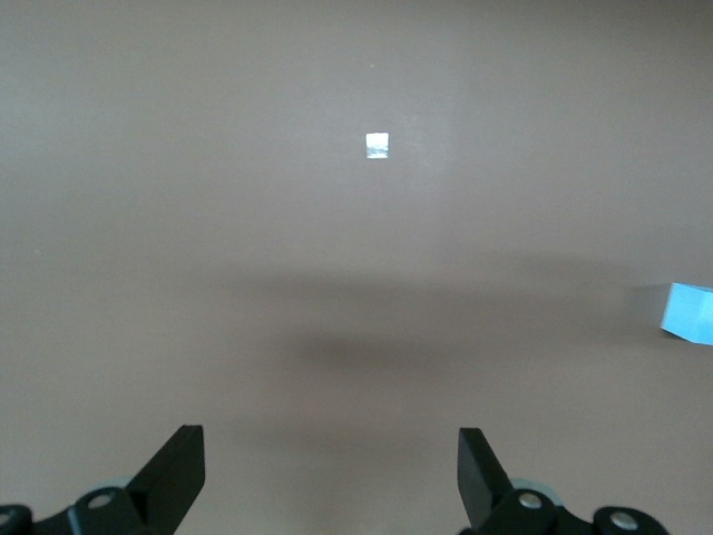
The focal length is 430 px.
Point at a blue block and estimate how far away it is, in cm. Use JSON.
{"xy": [690, 312], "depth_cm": 52.1}
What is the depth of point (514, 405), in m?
0.583
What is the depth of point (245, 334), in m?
0.585
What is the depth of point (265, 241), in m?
0.560
